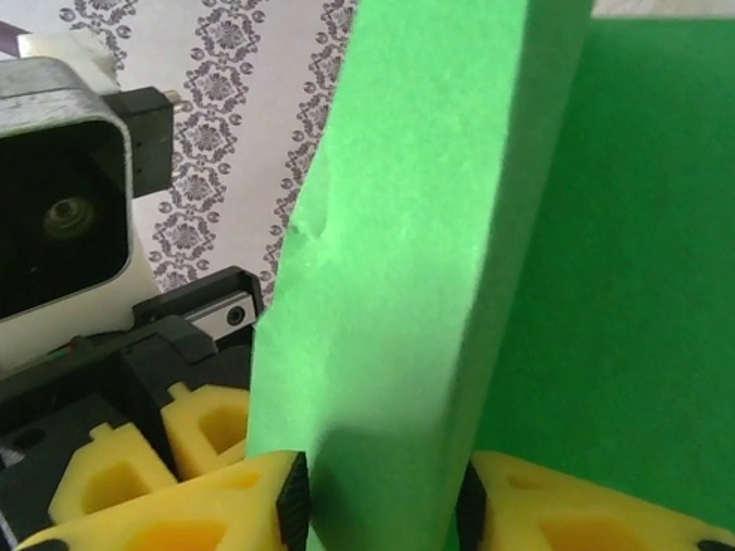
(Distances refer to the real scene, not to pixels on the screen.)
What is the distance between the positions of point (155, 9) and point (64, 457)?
0.641 metres

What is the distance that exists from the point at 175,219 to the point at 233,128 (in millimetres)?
127

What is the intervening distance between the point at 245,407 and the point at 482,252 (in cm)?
7.6

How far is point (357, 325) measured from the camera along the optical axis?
0.273ft

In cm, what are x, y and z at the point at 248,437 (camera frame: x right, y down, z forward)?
(-2.2, 3.0, 11.1)

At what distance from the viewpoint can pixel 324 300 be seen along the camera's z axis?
0.088m

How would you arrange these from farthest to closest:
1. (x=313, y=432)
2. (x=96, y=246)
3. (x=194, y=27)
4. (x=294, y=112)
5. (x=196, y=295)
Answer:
(x=294, y=112)
(x=194, y=27)
(x=196, y=295)
(x=96, y=246)
(x=313, y=432)

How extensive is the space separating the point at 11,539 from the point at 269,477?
2.08 inches

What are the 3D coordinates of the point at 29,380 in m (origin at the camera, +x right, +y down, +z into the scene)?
(-0.072, 0.022, 0.126)

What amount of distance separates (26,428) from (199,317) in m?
0.050

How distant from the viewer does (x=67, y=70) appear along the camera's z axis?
0.108m

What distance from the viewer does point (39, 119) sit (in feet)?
0.311

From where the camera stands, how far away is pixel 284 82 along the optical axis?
27.25 inches

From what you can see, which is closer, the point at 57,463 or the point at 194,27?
the point at 57,463

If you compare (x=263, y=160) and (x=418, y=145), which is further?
(x=263, y=160)

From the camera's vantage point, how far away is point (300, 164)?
2.364ft

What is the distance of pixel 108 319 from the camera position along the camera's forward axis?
14.9 cm

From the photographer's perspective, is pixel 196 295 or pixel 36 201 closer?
pixel 36 201

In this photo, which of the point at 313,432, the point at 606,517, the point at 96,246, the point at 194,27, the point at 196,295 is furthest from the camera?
the point at 194,27

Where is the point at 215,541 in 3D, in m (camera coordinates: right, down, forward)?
(-0.018, 0.032, 0.071)

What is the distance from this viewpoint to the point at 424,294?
73 millimetres

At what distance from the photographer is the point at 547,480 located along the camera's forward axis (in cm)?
7.8

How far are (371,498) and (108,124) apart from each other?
0.251ft
